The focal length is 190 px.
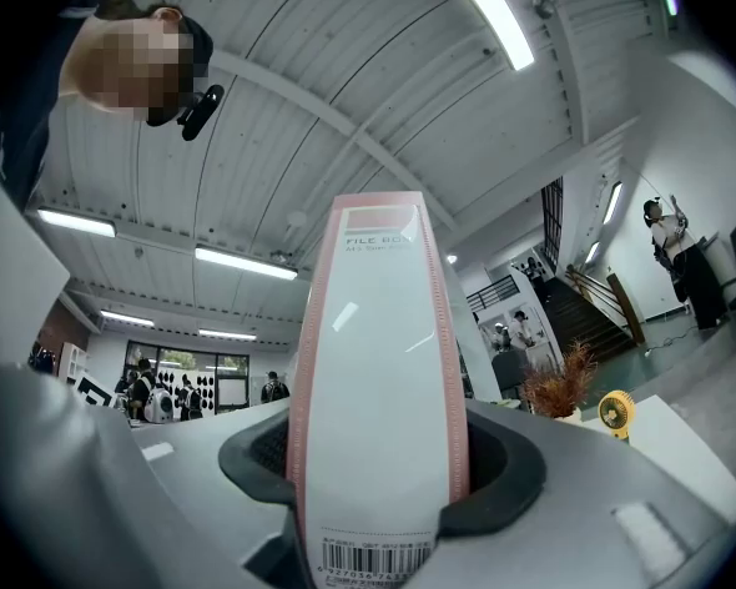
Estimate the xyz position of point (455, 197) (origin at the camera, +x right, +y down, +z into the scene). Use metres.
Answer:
(1.048, -1.180, 2.015)

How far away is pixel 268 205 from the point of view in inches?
69.36

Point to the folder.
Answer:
(377,391)

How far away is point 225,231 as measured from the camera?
1.873 meters

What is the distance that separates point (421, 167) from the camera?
1.662 metres

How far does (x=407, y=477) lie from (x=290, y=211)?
88.39 inches

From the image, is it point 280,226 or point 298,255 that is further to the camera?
point 298,255

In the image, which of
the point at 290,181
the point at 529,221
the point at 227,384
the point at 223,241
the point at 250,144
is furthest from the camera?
the point at 529,221

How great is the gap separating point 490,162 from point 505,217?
513.7 cm

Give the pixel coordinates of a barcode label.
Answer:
(377, 558)

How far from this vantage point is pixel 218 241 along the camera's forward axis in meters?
1.960

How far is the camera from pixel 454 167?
1672 millimetres

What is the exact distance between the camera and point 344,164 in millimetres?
1554

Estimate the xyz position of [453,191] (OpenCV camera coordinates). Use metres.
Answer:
(0.981, -1.212, 1.935)

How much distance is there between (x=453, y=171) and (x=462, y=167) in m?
0.106

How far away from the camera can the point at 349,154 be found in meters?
1.482

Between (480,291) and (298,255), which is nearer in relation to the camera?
(298,255)

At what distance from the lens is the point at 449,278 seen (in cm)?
223.6

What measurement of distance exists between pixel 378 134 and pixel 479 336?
220.0 centimetres
